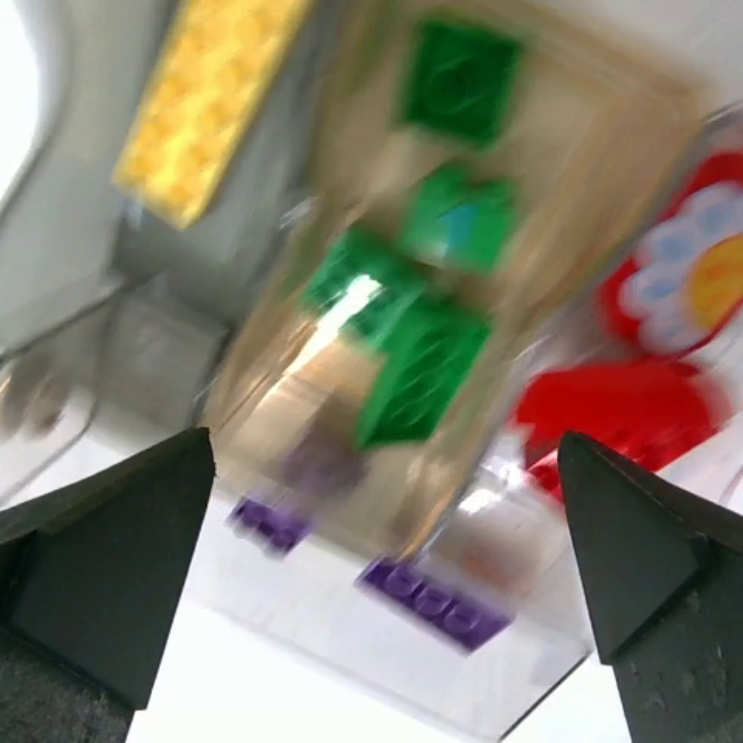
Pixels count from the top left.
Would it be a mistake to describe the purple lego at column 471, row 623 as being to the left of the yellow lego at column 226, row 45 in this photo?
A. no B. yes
B

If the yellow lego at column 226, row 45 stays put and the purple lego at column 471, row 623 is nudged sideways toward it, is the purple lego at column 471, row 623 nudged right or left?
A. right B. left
B

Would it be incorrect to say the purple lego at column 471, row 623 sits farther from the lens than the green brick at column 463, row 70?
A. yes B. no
B

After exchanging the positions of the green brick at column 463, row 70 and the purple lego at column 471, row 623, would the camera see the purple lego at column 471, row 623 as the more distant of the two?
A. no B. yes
A

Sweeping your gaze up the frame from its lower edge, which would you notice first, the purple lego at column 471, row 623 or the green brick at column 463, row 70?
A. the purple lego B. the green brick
A

